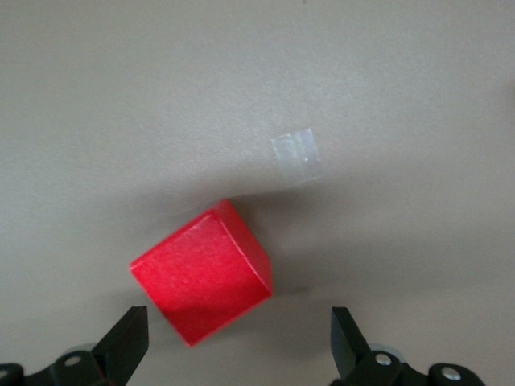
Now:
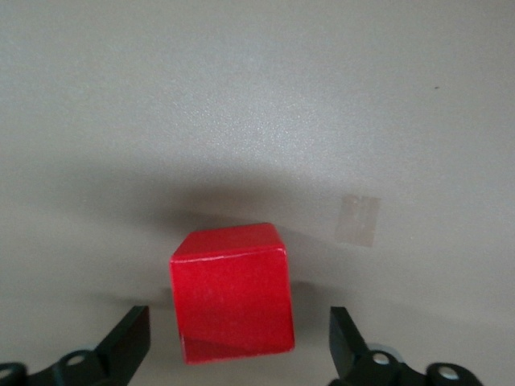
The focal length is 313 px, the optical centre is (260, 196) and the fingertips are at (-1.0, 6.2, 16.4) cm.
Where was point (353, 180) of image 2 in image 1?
[275, 124]
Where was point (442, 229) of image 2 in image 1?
[382, 124]
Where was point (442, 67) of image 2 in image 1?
out of view
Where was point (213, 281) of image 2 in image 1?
[171, 267]
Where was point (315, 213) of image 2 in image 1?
[257, 170]
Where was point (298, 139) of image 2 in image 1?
[206, 115]
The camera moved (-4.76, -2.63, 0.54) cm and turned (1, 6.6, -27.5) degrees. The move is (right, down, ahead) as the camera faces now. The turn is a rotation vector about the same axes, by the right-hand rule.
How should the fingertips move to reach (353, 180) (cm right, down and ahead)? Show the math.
In image 1: (275, 124)
Lens distortion: small
Without the rotation = (275, 124) rotated by (-1, -6.6, 27.5) degrees = (270, 136)
Parallax in x = 270 - 353 = -83 px
Pixels from centre = 270 - 260 = 10 px
Depth = (focal length · move right - pixels from centre · move ahead) / parallax = (313 · (-4.76) - 10 · 0.54) / (-83) = (-1489.88 - 5.4) / (-83) = -1495.28 / (-83) = 18.0 cm
Right of the camera = (x - centre x) · depth / focal length = (353 - 260) · 18.0 / 313 = 5.3 cm
Down from the camera = (y - centre y) · depth / focal length = (180 - 196) · 18.0 / 313 = -0.9 cm
From the fingertips = (right, down, depth) - fingertips = (5.3, -0.9, 18.0) - (-1.0, 6.2, 16.4) = (6.3, -7.1, 1.6) cm
Is that point where the fingertips would close? no
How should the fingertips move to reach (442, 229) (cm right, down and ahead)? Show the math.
In image 1: (382, 124)
Lens distortion: small
Without the rotation = (382, 124) rotated by (-1, -6.6, 27.5) degrees = (360, 186)
Parallax in x = 360 - 442 = -82 px
Pixels from centre = 360 - 260 = 100 px
Depth = (focal length · move right - pixels from centre · move ahead) / parallax = (313 · (-4.76) - 100 · 0.54) / (-82) = (-1489.88 - 54) / (-82) = -1543.88 / (-82) = 18.8 cm
Right of the camera ≈ 11.1 cm
Down from the camera ≈ 2.0 cm
From the fingertips = (right, down, depth) - fingertips = (11.1, 2.0, 18.8) - (-1.0, 6.2, 16.4) = (12.1, -4.2, 2.4) cm
Is that point where the fingertips would close? no
